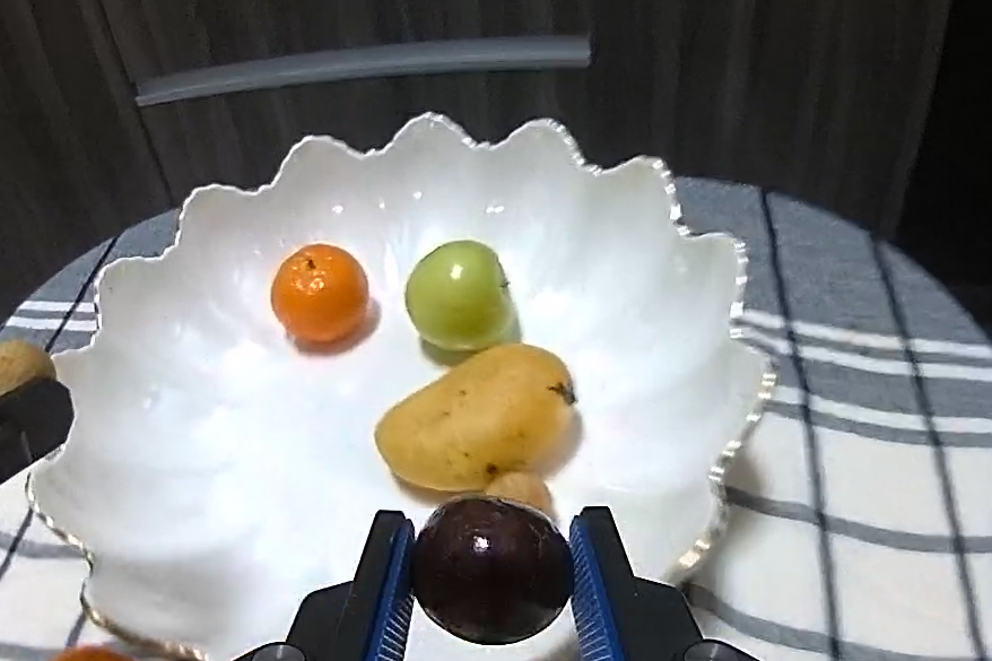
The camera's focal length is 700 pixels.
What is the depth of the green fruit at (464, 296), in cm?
29.6
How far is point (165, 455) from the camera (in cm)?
27.8
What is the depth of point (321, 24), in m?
0.722
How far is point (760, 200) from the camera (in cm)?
39.3
